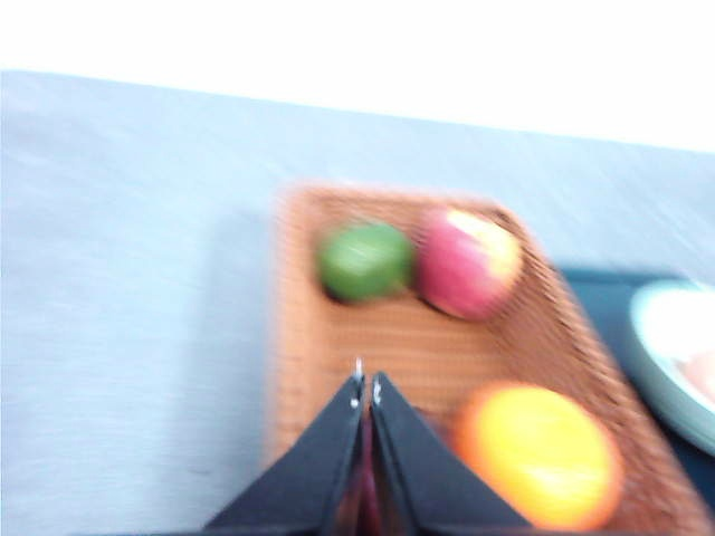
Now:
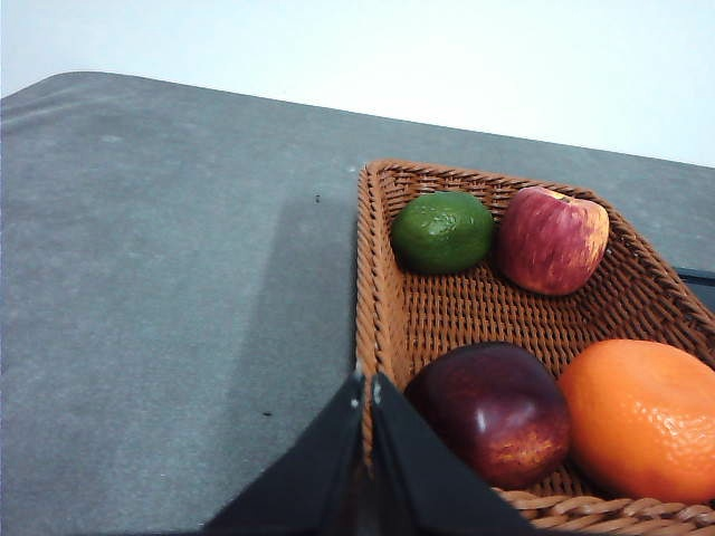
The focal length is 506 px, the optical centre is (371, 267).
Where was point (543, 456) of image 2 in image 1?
hidden
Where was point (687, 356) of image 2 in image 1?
[568, 407]
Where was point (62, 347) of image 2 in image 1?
[2, 420]
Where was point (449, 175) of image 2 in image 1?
[372, 200]
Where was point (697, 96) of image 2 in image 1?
[628, 76]
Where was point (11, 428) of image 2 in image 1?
out of view
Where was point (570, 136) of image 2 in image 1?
[507, 119]
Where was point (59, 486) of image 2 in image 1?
out of view
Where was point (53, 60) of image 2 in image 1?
out of view
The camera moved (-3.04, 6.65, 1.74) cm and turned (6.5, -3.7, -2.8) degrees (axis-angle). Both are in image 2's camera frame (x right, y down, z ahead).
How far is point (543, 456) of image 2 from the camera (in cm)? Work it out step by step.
In image 1: hidden, so can't triangulate
Estimated depth ≈ 19.3 cm
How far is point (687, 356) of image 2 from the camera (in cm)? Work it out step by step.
In image 1: (568, 407)
Lens distortion: small
Without the rotation = (568, 407) rotated by (-6.5, 3.7, 2.8) degrees = (607, 487)
Parallax in y = 487 - 356 = 131 px
Pixels from centre = 487 - 267 = 220 px
Depth = (focal length × move down - pixels from centre × move ahead) / parallax = (506 × 6.65 - 220 × 1.74) / 131 = (3364.9 - 382.8) / 131 = 2982.1 / 131 = 22.8 cm
